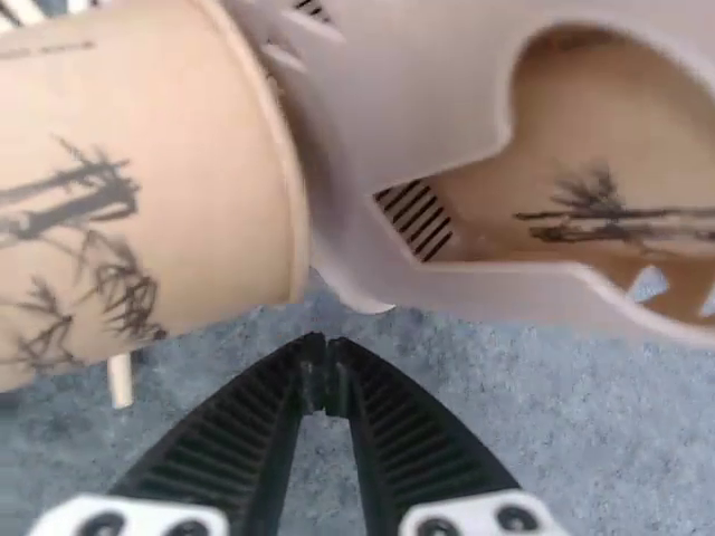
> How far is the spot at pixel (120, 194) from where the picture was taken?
82 millimeters
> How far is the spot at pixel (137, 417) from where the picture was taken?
147 millimeters
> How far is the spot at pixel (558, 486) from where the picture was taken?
223 millimeters
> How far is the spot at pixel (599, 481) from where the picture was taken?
235 millimeters
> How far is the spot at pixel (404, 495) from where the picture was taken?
82 millimeters
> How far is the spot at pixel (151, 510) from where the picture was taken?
75 millimeters
